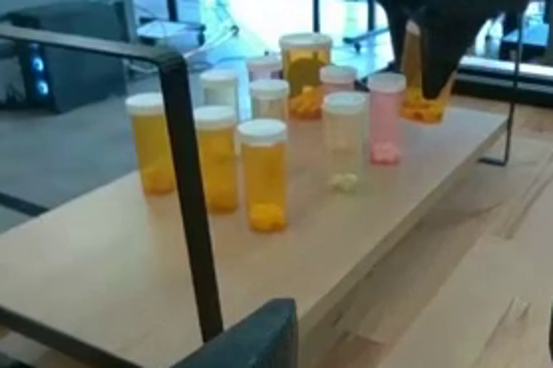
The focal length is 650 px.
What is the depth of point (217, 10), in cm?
415.3
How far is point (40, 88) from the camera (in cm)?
343.7
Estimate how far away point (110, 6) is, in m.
3.476
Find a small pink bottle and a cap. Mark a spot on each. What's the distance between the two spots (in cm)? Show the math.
Small pink bottle: pixel (386, 84), depth ≈ 44.7 cm
Cap: pixel (263, 134), depth ≈ 36.7 cm
Offset in the image plane ≈ 8.5 cm
Depth offset = 44.7 − 36.7 = 8.0 cm
Distance = √(offset in the image plane² + depth offset²) = √(8.5² + 8.0²) = 11.7 cm
